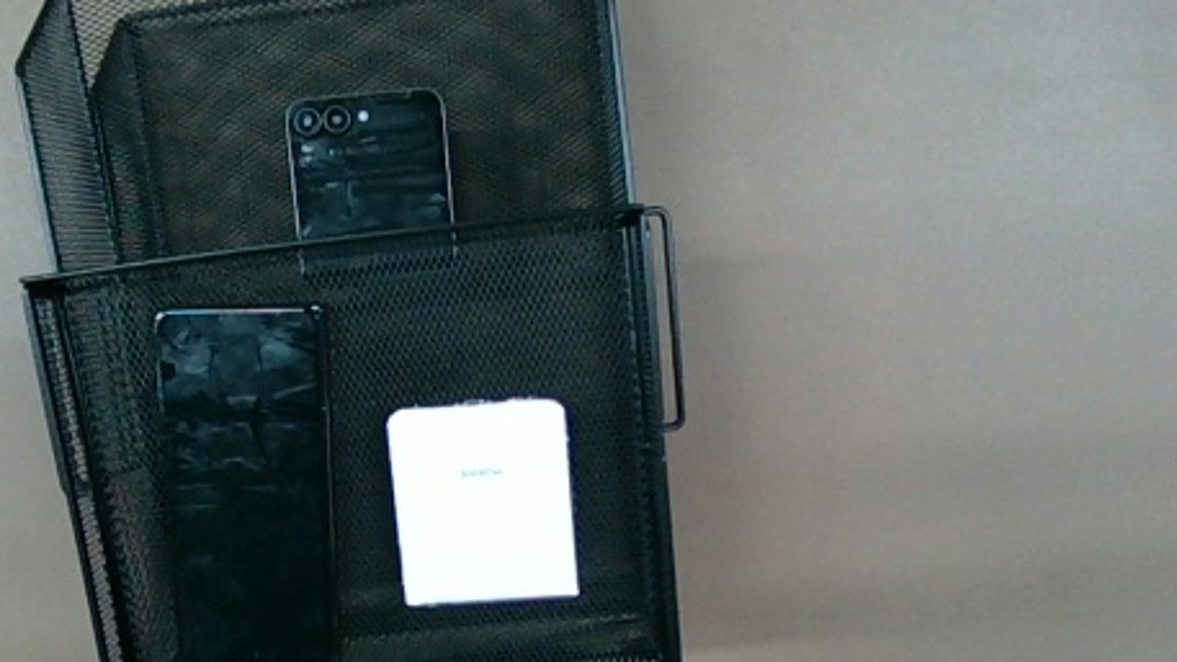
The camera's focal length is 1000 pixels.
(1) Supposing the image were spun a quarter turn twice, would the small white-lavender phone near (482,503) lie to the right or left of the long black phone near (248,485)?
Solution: Left.
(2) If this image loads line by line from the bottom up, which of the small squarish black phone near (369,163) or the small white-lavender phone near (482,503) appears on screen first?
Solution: The small white-lavender phone.
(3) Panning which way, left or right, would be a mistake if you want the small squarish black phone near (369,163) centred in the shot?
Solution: Right.
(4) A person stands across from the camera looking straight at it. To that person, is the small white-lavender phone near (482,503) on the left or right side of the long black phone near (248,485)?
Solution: Left.
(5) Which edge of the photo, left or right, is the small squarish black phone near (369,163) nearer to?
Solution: Left.
